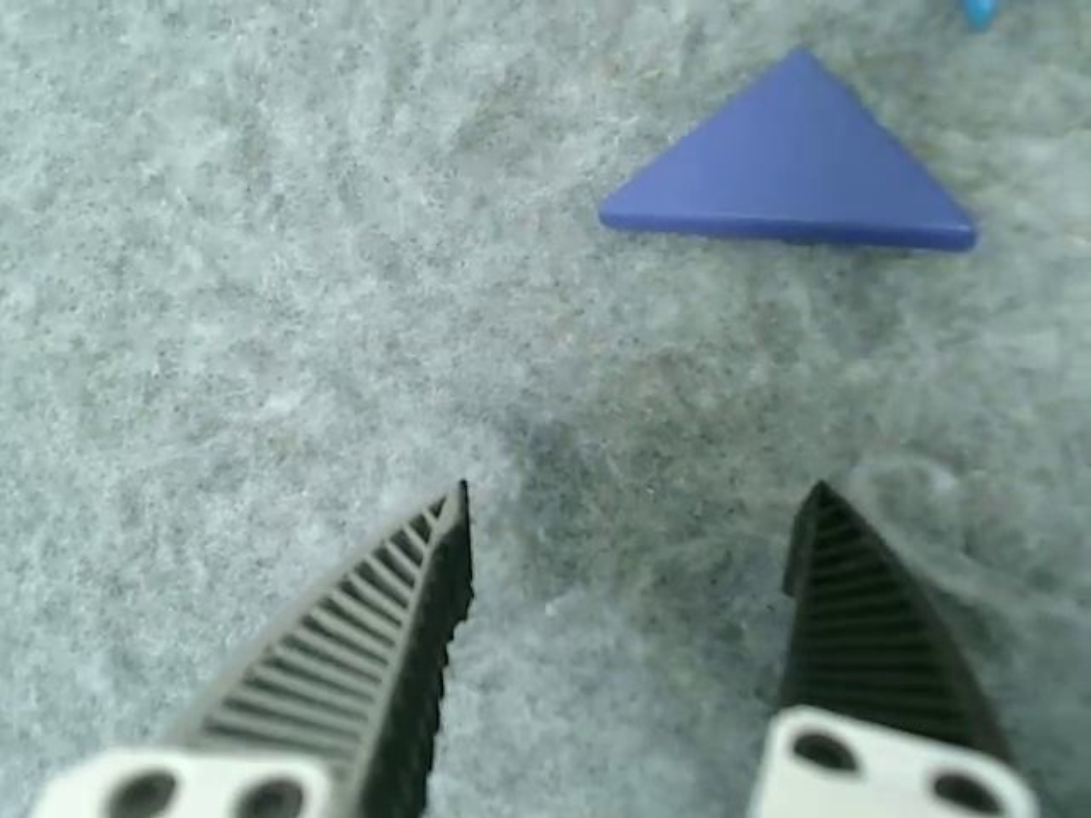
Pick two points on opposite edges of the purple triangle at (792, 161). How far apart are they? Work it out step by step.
True size ≈ 3.3 cm
Edges: (787, 240), (800, 48)
Size in pixels = √((800 − 787)² + (240 − 48)²) = 192 px
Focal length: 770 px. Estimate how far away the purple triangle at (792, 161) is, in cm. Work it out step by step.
Depth = focal length × true size ÷ size in pixels = 770 × 3.3 ÷ 192 = 13.2 cm
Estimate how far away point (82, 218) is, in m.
0.187
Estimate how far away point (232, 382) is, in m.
0.168
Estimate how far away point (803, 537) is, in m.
0.112
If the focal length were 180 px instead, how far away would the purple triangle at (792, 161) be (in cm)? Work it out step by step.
Depth = focal length × true size ÷ size in pixels = 180 × 3.3 ÷ 192 = 3.1 cm
